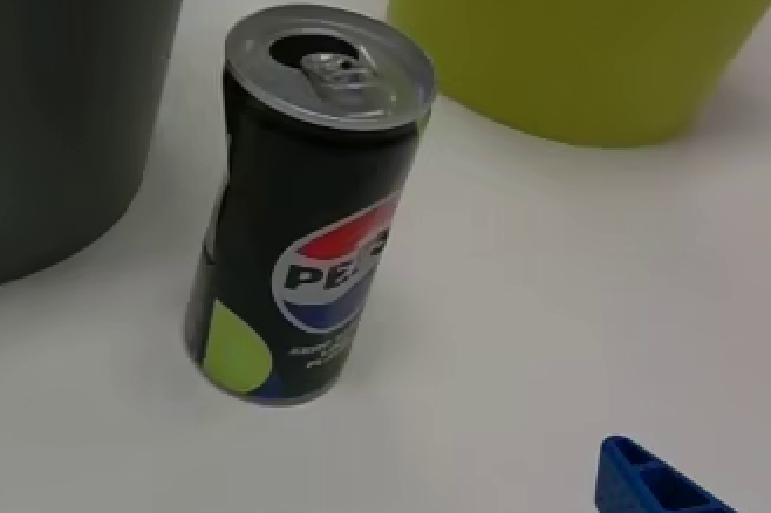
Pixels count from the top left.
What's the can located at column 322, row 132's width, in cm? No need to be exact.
4 cm or so.

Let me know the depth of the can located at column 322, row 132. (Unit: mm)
Maybe 207 mm.

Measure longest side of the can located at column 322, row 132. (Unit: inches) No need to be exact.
around 4 in

